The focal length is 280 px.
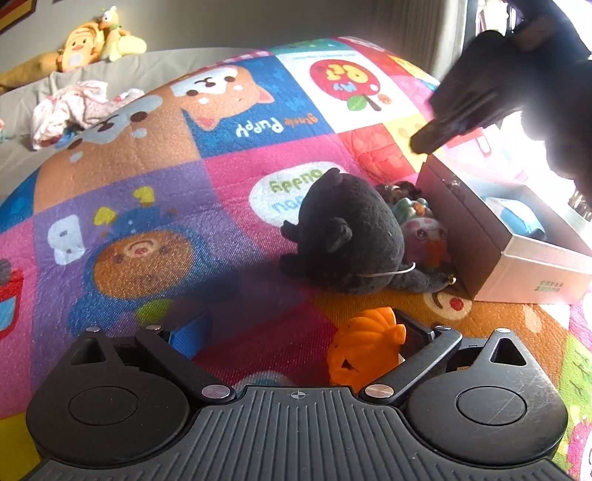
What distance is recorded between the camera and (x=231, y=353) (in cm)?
14.4

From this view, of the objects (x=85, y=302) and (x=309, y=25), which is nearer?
(x=85, y=302)

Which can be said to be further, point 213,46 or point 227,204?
point 213,46

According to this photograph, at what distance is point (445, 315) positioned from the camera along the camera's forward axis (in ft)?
0.61

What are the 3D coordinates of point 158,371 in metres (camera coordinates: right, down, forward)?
(-0.045, 0.041, 0.074)

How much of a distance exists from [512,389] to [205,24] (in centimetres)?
138.9

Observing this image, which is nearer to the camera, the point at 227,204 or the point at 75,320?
the point at 75,320

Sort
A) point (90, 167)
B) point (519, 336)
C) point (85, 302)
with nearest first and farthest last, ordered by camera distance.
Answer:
point (85, 302)
point (519, 336)
point (90, 167)

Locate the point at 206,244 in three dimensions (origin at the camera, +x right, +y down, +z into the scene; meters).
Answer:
(-0.075, 0.000, 0.219)

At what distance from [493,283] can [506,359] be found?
0.14 meters

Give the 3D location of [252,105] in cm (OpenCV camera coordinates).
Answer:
(-6.0, -18.7, 33.5)

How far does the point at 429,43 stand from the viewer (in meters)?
0.60

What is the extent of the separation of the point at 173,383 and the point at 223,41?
4.289ft

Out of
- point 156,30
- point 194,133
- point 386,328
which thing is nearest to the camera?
point 386,328

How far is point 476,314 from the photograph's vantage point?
0.19 m

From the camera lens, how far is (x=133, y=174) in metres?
0.24

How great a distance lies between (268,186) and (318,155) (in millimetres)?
90

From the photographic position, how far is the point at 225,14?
87.4 centimetres

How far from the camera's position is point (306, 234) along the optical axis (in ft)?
0.55

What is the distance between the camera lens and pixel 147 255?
196 millimetres

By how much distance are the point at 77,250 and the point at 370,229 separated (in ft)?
0.78

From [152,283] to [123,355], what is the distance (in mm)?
102

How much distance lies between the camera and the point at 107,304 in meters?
0.15
